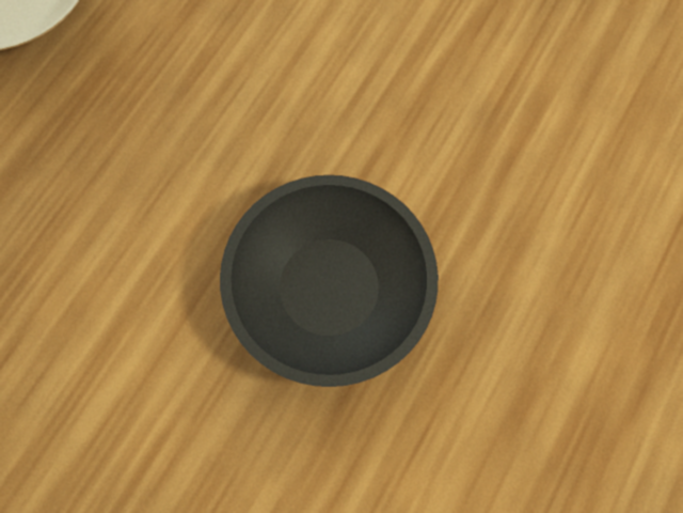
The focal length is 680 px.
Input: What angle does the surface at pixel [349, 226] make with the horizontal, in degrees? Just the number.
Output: 38
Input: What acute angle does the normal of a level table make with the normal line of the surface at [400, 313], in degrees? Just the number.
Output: 43
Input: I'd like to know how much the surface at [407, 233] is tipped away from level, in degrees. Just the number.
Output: 54
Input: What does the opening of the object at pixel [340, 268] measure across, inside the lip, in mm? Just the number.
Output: 72
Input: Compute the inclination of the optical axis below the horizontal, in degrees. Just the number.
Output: 74
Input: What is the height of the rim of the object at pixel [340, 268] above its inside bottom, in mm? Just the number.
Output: 16
